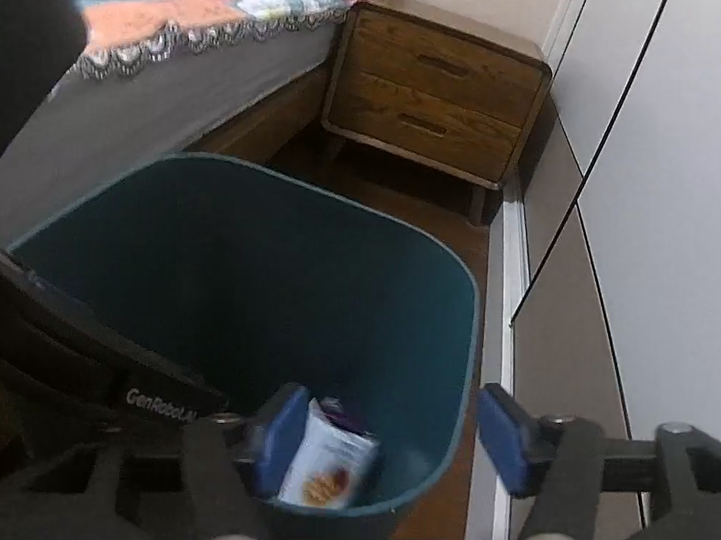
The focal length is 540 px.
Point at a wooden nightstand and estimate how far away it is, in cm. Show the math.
Position in the image: (432, 87)
Edge pixels: (336, 59), (524, 142)
Span in pixels = √((524 − 336)² + (142 − 59)²) = 206 px
Actual span ≈ 48.8 cm
Distance from the camera = focal length × actual span ÷ span in pixels = 540 × 48.8 ÷ 206 = 127.9 cm
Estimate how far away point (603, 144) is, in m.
0.715
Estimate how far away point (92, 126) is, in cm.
43.1
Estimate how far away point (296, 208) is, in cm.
34.8
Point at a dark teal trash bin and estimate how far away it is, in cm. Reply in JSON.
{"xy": [256, 278], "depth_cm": 37.6}
